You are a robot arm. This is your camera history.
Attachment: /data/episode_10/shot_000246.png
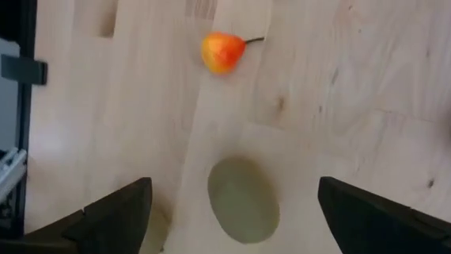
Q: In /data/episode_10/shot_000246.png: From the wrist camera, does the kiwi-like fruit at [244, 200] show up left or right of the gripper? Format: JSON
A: {"value": "right"}
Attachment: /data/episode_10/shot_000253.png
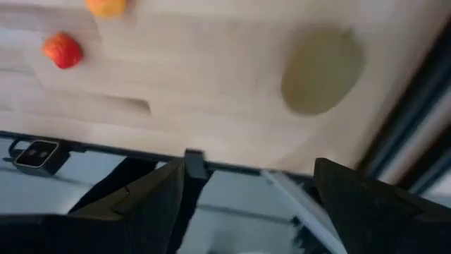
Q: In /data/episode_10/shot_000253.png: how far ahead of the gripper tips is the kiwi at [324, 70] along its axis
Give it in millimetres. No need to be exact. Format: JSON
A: {"value_mm": 125}
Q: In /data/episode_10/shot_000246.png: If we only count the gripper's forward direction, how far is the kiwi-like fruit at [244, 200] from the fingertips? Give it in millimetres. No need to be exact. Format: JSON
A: {"value_mm": 79}
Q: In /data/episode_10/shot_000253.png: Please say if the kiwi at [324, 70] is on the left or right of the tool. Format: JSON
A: {"value": "right"}
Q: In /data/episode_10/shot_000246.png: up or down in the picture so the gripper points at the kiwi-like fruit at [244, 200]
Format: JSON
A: {"value": "down"}
